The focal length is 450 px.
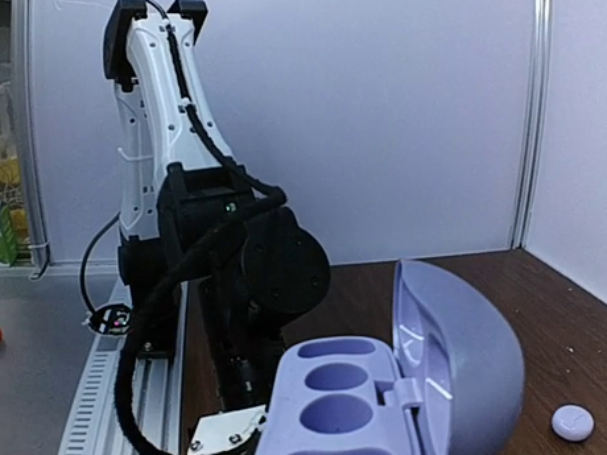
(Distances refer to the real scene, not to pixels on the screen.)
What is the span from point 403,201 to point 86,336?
24.47 inches

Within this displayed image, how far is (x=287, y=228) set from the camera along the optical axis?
10.50 inches

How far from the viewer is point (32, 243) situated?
74.0 centimetres

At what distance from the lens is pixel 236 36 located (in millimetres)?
709

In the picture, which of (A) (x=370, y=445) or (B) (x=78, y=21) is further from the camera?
(B) (x=78, y=21)

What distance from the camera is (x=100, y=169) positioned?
741mm

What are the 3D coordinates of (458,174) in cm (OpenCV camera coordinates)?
(31.7, -10.8, 87.4)

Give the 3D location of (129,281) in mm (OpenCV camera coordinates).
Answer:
(-234, 73, 572)

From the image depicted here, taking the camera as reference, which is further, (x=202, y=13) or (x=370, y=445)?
(x=202, y=13)

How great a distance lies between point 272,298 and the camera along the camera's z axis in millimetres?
245

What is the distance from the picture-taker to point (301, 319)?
0.648m

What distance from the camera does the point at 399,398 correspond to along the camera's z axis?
0.276 ft

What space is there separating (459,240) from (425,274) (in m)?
0.889

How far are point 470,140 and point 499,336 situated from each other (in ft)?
2.814

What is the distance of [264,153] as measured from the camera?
2.587 ft

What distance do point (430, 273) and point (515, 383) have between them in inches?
1.25

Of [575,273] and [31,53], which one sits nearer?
[31,53]

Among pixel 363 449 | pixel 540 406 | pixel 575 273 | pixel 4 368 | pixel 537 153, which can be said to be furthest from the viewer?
pixel 537 153

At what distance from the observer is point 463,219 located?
912 millimetres

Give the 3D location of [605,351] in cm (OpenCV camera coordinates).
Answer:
(43.9, 18.6, 53.6)

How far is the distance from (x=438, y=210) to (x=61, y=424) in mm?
769

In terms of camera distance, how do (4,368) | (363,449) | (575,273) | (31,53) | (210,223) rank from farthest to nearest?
(575,273)
(31,53)
(4,368)
(210,223)
(363,449)

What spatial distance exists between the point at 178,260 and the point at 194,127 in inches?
4.24
